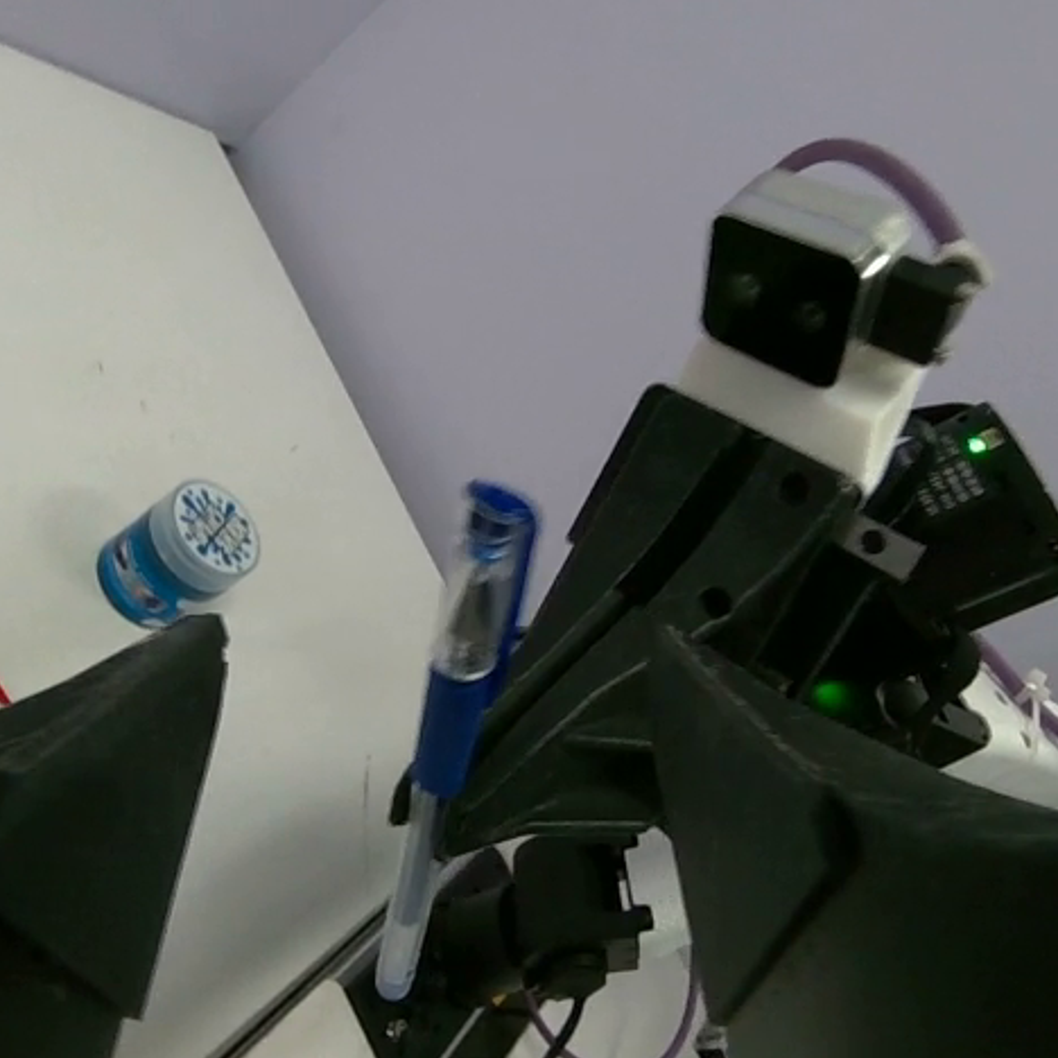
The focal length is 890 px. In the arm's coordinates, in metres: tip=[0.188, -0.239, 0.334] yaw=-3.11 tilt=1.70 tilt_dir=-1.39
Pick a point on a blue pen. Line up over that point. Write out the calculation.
Blue pen: at (489, 564)
Where the gripper would land: (429, 643)
Error right in the picture ≈ -0.011 m, after correcting for the viewing angle (in raw pixels, the point is right of the landing spot)
Error up in the picture ≈ -0.006 m, after correcting for the viewing angle (in raw pixels, the point is above the landing spot)
Picture right, in the arm's axes = (cos(yaw), sin(yaw)) = (cos(-3.11), sin(-3.11)) = (-1.000, -0.032)
Picture up, in the arm's axes = (-sin(yaw), cos(yaw)) = (0.032, -1.000)
Move = error right · picture right + error up · picture up = -0.011 · (-1.000, -0.032) + (-0.006) · (0.032, -1.000) = (0.011, 0.006) m
Goal = tip + move = (0.188, -0.239) + (0.011, 0.006) = (0.199, -0.233) m
Distance to move = √(0.011² + 0.006²) = 0.013 m
Lined up to begin with (within 0.02 m)? 0.013 < 0.02, so yes
